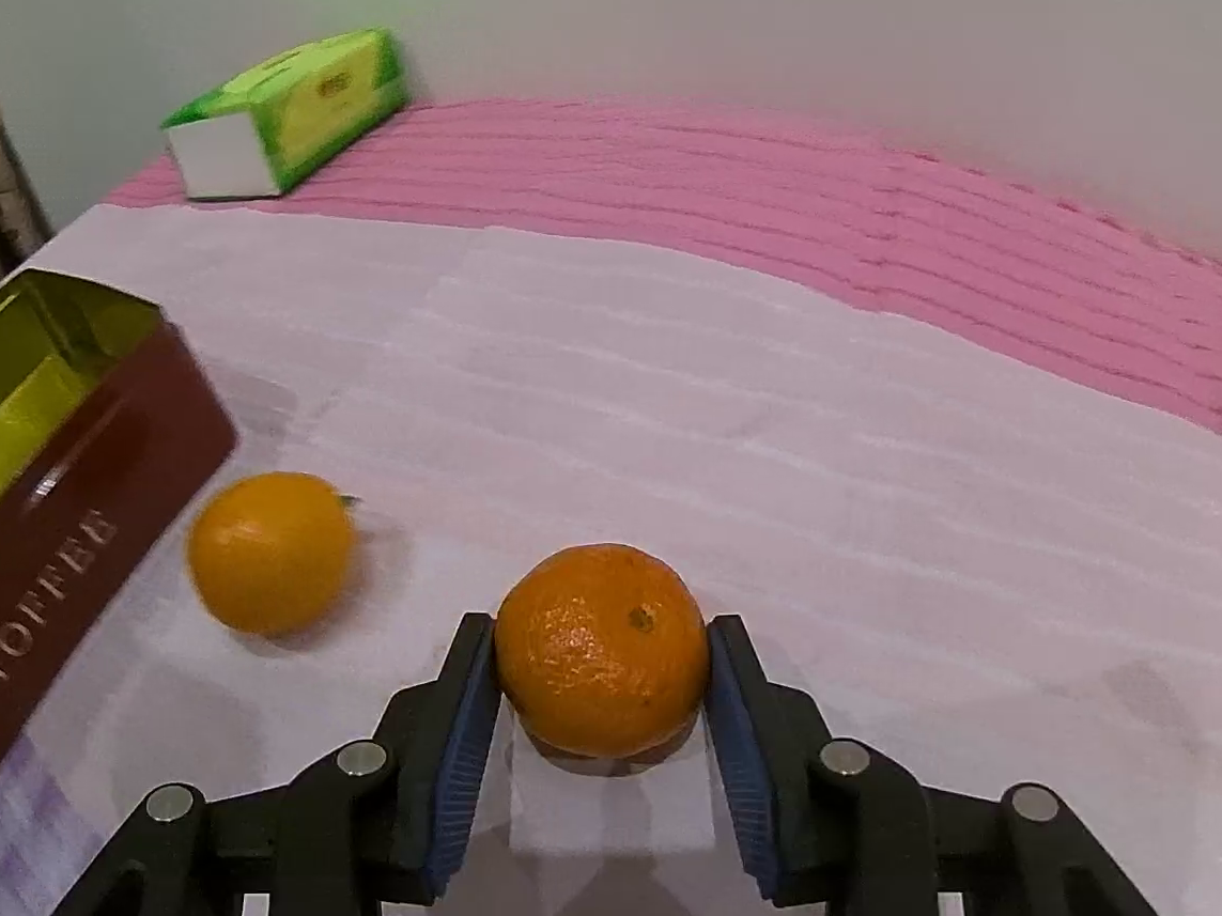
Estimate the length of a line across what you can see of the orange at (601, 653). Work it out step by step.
Physical size ≈ 3.7 cm
Opposite edges: (586, 545), (616, 758)
Apparent size = √((616 − 586)² + (758 − 545)²) = 215 px
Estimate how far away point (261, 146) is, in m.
0.294
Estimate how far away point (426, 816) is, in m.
0.069
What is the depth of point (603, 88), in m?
0.336
